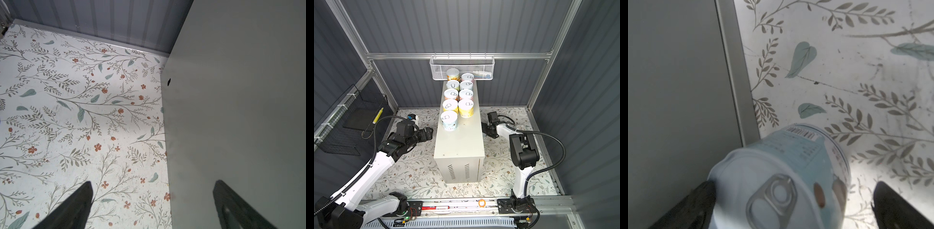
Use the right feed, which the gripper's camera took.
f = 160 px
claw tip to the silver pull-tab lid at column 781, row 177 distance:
2.5 cm
